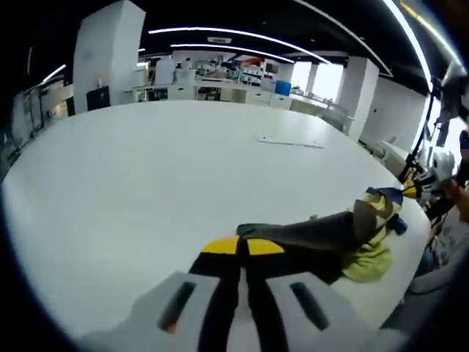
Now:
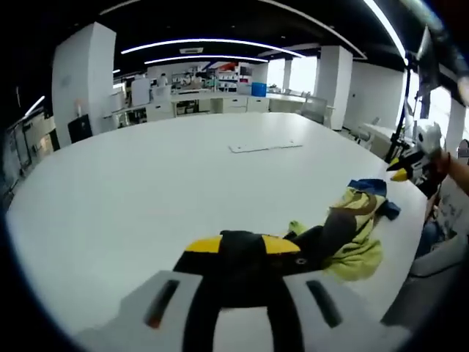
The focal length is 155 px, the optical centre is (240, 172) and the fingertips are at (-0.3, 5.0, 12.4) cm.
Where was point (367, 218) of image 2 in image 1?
[383, 223]
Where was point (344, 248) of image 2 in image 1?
[361, 248]
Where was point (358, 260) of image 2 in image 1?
[370, 263]
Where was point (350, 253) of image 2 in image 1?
[364, 254]
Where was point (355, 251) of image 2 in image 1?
[368, 253]
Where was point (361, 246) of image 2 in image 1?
[374, 249]
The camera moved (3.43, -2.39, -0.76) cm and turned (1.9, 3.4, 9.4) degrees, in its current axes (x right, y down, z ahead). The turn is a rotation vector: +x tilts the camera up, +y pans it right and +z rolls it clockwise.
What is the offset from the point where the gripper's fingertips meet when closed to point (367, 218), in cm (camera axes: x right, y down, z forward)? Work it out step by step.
Match in image 1: (383, 223)
Lens distortion: too large to triangulate
Estimated depth ≈ 19.5 cm
Right of the camera ≈ 22.4 cm
Down from the camera ≈ 8.0 cm
Offset = (right, down, depth) − fingertips = (22.4, 8.0, 19.5) − (-0.3, 5.0, 12.4) = (22.7, 3.0, 7.1) cm
Between the fingers? no
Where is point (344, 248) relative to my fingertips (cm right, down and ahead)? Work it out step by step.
Match in image 1: (361, 248)
Lens distortion: too large to triangulate
Estimated depth ≈ 17.7 cm
Right of the camera ≈ 15.9 cm
Down from the camera ≈ 11.7 cm
Offset = (right, down, depth) − fingertips = (15.9, 11.7, 17.7) − (-0.3, 5.0, 12.4) = (16.2, 6.7, 5.3) cm
Between the fingers? no
